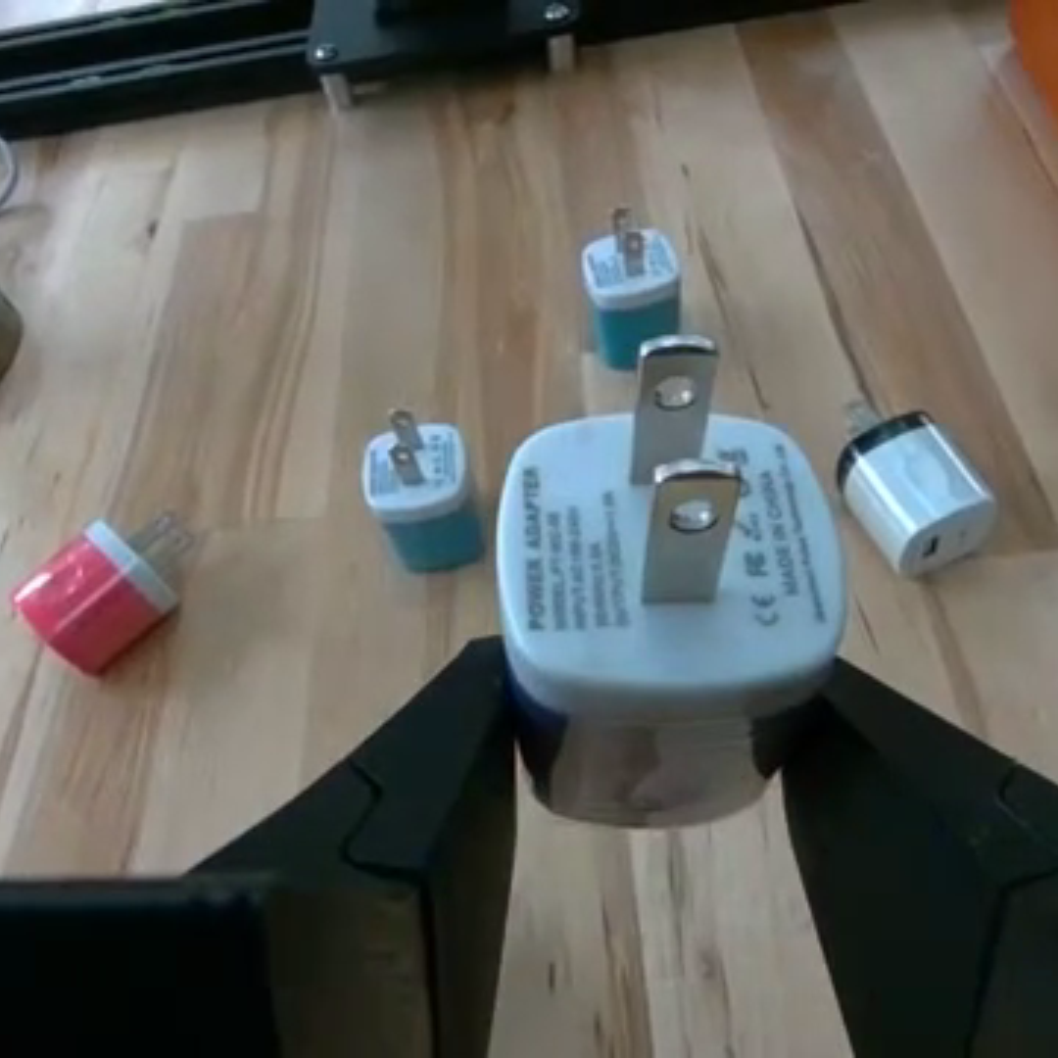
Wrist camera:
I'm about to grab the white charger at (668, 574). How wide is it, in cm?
2.8 cm
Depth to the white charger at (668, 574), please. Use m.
About 0.075 m.
